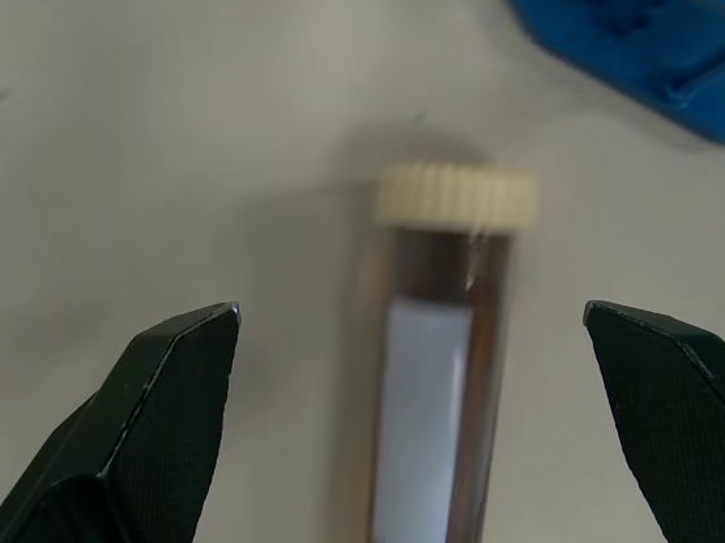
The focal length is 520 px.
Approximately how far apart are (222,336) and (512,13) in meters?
0.105

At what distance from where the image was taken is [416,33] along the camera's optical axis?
131 millimetres

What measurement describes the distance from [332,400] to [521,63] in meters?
0.099

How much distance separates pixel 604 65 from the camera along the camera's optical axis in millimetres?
124

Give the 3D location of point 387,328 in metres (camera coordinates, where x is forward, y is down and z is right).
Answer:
(0.122, 0.013, 0.006)

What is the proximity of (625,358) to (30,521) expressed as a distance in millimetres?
87

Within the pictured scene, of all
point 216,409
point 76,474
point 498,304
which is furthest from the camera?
point 498,304

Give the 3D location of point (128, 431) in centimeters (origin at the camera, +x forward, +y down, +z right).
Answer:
(6.1, 1.9, -2.8)

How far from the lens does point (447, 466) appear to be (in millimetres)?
116

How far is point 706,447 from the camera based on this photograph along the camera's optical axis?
2.62 inches

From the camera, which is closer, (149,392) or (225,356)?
(149,392)

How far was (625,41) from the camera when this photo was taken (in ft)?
0.388

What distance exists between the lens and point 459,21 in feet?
0.428

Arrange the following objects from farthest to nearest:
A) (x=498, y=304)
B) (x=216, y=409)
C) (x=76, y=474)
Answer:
(x=498, y=304), (x=216, y=409), (x=76, y=474)

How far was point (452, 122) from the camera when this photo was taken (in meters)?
0.132

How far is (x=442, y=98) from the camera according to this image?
0.132 m

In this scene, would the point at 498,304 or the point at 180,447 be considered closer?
the point at 180,447

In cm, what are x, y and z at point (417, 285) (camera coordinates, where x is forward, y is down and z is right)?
(11.5, 0.3, 1.2)

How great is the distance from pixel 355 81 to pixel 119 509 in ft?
0.358

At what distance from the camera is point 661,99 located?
0.404 feet

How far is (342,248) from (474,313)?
4.0cm

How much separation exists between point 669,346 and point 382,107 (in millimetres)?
88

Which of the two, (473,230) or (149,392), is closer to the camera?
(149,392)
